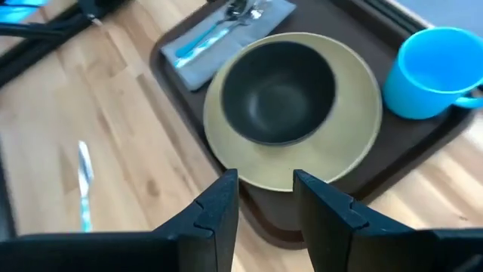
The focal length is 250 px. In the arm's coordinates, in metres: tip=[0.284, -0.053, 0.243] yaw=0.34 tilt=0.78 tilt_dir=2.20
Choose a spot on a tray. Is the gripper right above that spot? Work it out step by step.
Tray: at (364, 23)
Spot straight below the gripper: (304, 217)
Offset right in the image ≈ 0.124 m
Offset up in the image ≈ 0.301 m
Image right, in the arm's axes = (cos(yaw), sin(yaw)) = (cos(0.34), sin(0.34)) = (0.943, 0.333)
Image up, in the arm's axes = (-sin(yaw), cos(yaw)) = (-0.333, 0.943)
Move = offset right × image right + offset up × image up = 0.124 × (0.943, 0.333) + 0.301 × (-0.333, 0.943) = (0.017, 0.325) m
Goal = tip + move = (0.284, -0.053) + (0.017, 0.325) = (0.301, 0.272) m
Length of the move = √(0.017² + 0.325²) = 0.325 m
Lined up (within 0.02 m)? 0.325 ≥ 0.02, so no
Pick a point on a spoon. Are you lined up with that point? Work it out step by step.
Spoon: at (237, 11)
Spot straight below the gripper: (304, 217)
Offset right in the image ≈ -0.090 m
Offset up in the image ≈ 0.368 m
Image right, in the arm's axes = (cos(yaw), sin(yaw)) = (cos(0.34), sin(0.34)) = (0.943, 0.333)
Image up, in the arm's axes = (-sin(yaw), cos(yaw)) = (-0.333, 0.943)
Move = offset right × image right + offset up × image up = -0.090 × (0.943, 0.333) + 0.368 × (-0.333, 0.943) = (-0.207, 0.317) m
Goal = tip + move = (0.284, -0.053) + (-0.207, 0.317) = (0.077, 0.264) m
Length of the move = √((-0.207)² + 0.317²) = 0.379 m
Lined up (within 0.02 m)? 0.379 ≥ 0.02, so no
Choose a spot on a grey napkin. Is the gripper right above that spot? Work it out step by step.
Grey napkin: at (197, 72)
Spot straight below the gripper: (304, 217)
Offset right in the image ≈ -0.165 m
Offset up in the image ≈ 0.249 m
Image right, in the arm's axes = (cos(yaw), sin(yaw)) = (cos(0.34), sin(0.34)) = (0.943, 0.333)
Image up, in the arm's axes = (-sin(yaw), cos(yaw)) = (-0.333, 0.943)
Move = offset right × image right + offset up × image up = -0.165 × (0.943, 0.333) + 0.249 × (-0.333, 0.943) = (-0.239, 0.180) m
Goal = tip + move = (0.284, -0.053) + (-0.239, 0.180) = (0.045, 0.127) m
Length of the move = √((-0.239)² + 0.180²) = 0.299 m
Lined up (within 0.02 m)? 0.299 ≥ 0.02, so no
